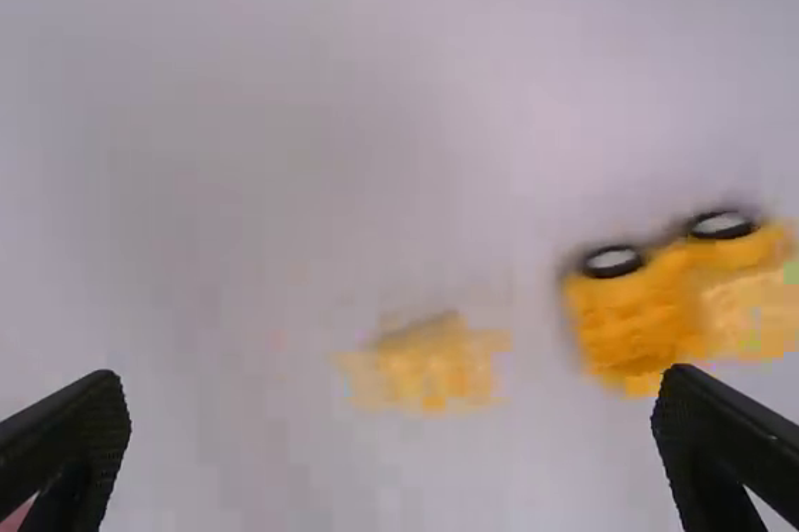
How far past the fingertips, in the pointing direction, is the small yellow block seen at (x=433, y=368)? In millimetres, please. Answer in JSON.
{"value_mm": 112}
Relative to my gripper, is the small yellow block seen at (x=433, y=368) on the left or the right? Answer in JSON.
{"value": "right"}
